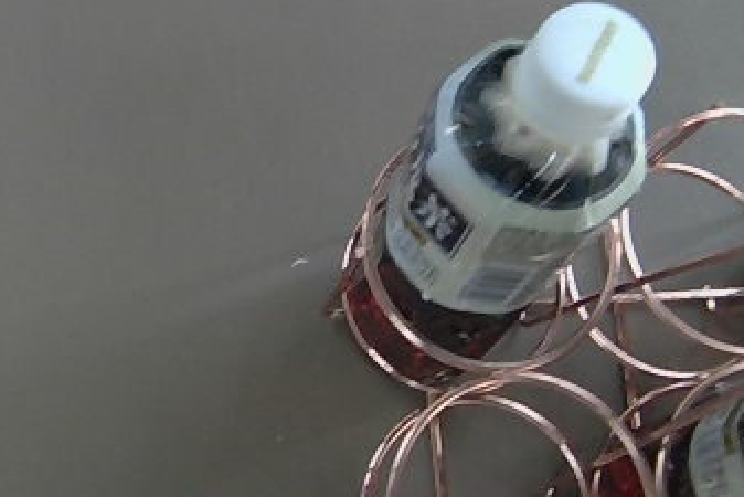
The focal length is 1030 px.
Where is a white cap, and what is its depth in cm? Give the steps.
Pixel: (581, 73)
Opposite edges: (540, 130), (628, 14)
Size in pixels = sqrt((628 - 540)**2 + (130 - 14)**2) = 146 px
Physical size ~ 3.4 cm
Depth = focal length * physical size / size in pixels = 1030 * 3.4 / 146 = 24.0 cm
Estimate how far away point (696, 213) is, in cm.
47.0
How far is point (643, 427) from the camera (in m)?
0.442
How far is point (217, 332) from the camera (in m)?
0.446
